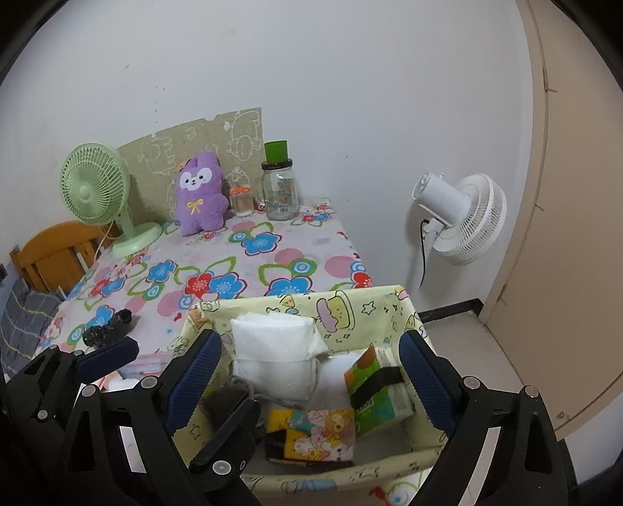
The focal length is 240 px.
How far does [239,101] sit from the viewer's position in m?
0.51

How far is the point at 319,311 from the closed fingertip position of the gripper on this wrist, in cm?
8.2

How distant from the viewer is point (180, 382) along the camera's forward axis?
7.0 centimetres

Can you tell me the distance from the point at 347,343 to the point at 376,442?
10.6cm

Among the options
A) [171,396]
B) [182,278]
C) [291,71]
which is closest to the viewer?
[171,396]

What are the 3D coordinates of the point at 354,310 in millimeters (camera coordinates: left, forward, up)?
(-40, 212, -40)

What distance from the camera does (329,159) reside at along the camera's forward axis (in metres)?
0.63

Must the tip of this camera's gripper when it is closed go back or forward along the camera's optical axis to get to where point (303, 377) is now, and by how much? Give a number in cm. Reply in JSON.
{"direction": "forward", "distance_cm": 6.4}

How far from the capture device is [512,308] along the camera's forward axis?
85.0cm

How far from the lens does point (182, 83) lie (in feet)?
1.44

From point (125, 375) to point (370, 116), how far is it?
78.1cm

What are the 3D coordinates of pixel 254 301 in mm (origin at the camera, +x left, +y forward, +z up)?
(48, 205, -30)

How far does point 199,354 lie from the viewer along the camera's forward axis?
8.9 cm

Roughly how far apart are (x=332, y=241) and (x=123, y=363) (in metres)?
0.41

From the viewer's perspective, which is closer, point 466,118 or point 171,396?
point 171,396

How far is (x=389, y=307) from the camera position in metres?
0.21

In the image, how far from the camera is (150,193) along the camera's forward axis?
60.1 centimetres

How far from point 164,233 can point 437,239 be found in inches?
31.26

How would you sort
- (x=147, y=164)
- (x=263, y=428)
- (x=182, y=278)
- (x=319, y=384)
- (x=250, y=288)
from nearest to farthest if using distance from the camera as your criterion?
1. (x=263, y=428)
2. (x=319, y=384)
3. (x=250, y=288)
4. (x=182, y=278)
5. (x=147, y=164)

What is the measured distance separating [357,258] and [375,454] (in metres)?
0.32

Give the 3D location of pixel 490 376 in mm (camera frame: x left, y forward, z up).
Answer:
(-878, 829, -534)

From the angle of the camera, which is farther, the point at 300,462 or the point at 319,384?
the point at 319,384

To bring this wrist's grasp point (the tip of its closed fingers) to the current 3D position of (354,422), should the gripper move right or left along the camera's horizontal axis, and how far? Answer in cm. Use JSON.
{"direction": "right", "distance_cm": 3.8}

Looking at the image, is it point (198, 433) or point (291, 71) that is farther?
point (291, 71)

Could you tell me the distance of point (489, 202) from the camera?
0.46 m

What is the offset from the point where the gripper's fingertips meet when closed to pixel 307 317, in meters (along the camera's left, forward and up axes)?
(0.003, 0.083, -0.008)

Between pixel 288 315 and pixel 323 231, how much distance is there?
1.093 feet
